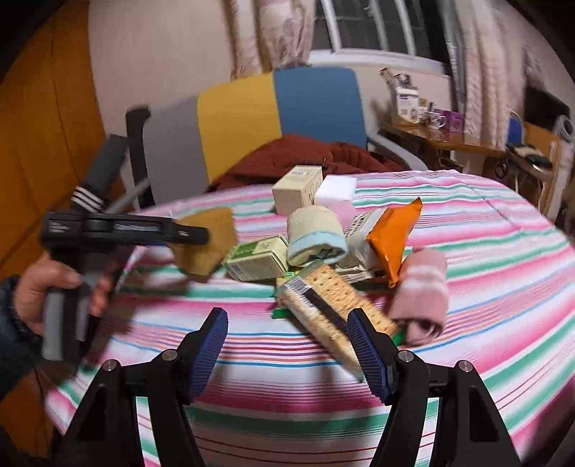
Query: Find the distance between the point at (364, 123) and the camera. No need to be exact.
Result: ~81 cm
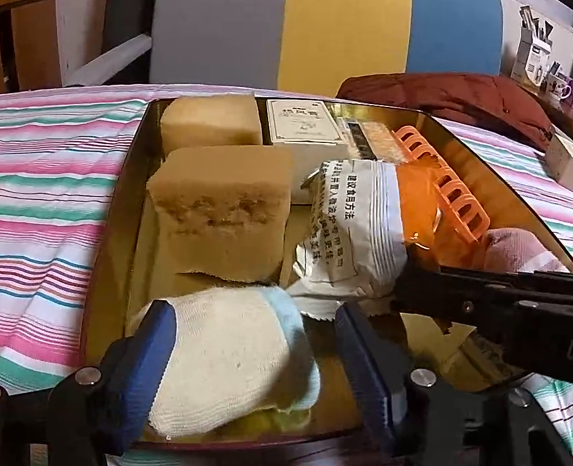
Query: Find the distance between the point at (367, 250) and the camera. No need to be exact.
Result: ~15 cm
